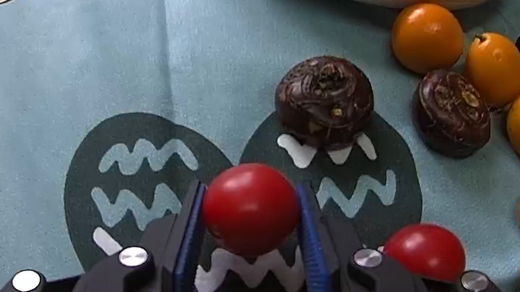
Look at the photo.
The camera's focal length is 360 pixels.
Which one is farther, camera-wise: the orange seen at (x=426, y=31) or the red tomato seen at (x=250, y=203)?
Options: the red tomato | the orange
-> the orange
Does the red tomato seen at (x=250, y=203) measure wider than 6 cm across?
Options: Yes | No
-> No
